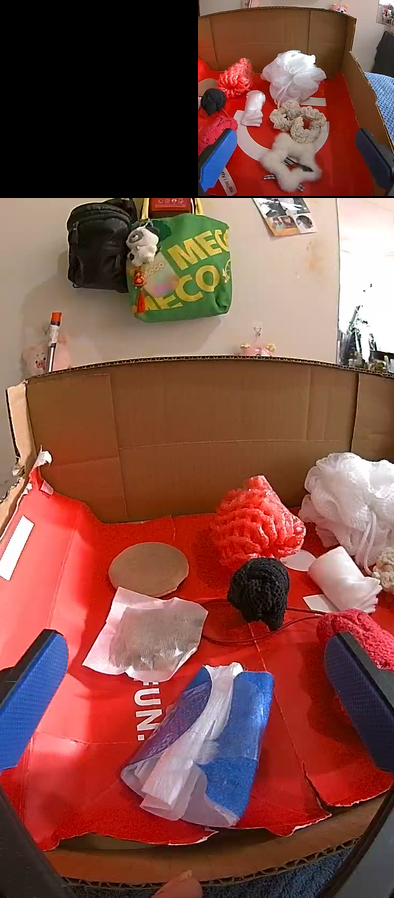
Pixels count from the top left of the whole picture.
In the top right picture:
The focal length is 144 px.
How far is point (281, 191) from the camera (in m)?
0.115
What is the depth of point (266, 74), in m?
0.225
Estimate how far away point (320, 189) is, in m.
0.117
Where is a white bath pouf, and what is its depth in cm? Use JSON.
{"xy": [293, 75], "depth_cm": 21.0}
